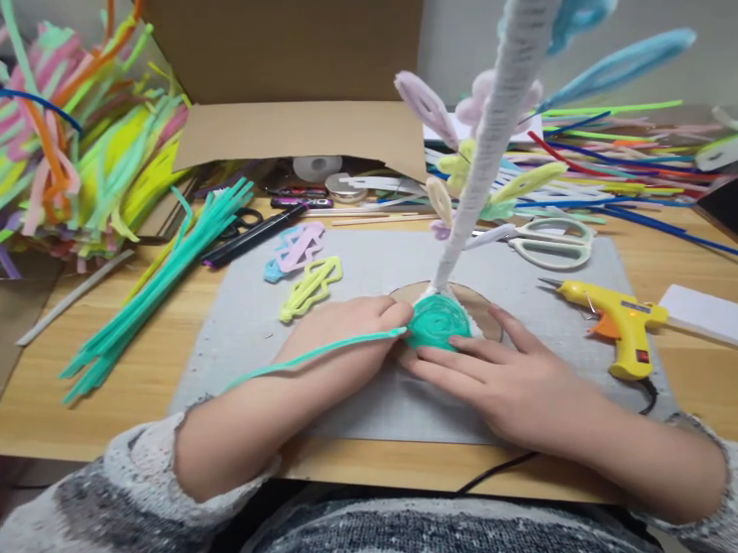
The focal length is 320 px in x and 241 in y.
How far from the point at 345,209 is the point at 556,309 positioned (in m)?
0.30

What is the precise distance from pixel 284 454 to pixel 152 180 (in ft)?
1.42

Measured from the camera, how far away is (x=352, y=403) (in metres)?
0.27

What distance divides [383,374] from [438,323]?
80 millimetres

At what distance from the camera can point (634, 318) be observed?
0.897ft

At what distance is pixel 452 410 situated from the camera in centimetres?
25.4

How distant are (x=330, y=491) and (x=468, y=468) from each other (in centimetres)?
14.7

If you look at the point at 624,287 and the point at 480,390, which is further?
the point at 624,287

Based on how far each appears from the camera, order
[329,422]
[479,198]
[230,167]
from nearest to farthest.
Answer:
[479,198] < [329,422] < [230,167]

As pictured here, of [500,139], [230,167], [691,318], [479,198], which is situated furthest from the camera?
[230,167]

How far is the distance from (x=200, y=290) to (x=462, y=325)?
0.29m

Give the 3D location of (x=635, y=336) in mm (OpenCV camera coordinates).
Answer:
(246, 72, 264)

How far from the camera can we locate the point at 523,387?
19.6 cm

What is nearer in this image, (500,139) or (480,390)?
(500,139)

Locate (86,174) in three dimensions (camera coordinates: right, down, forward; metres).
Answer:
(-0.296, -0.139, 0.381)

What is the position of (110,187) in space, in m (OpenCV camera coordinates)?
(-0.277, -0.124, 0.384)

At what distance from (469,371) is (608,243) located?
0.979 feet

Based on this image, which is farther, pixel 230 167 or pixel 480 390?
pixel 230 167

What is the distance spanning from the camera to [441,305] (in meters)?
0.30

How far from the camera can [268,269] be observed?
361 millimetres

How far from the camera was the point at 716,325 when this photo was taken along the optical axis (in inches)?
11.05

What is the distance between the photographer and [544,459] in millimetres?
213

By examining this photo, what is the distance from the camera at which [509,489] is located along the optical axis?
0.689ft
